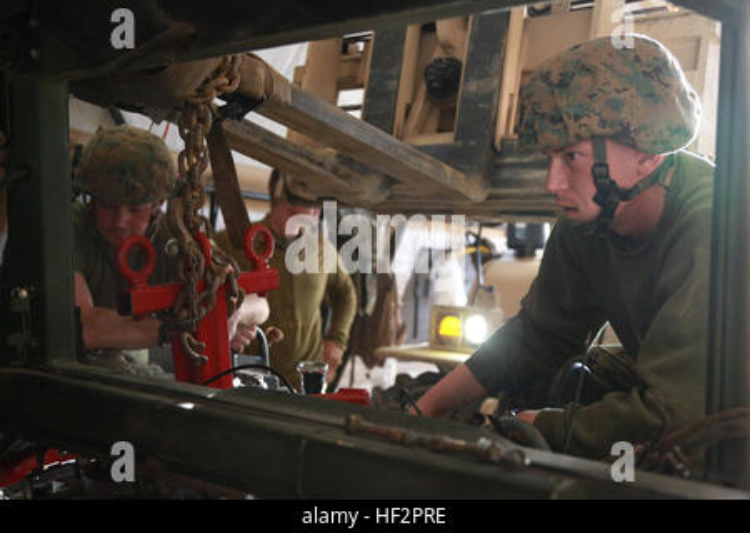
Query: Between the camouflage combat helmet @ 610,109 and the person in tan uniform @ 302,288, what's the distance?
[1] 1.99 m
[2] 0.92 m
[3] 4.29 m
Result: 1
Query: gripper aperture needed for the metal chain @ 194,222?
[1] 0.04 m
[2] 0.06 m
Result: 2
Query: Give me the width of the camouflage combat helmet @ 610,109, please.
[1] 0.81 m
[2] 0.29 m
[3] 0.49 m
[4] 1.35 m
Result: 2
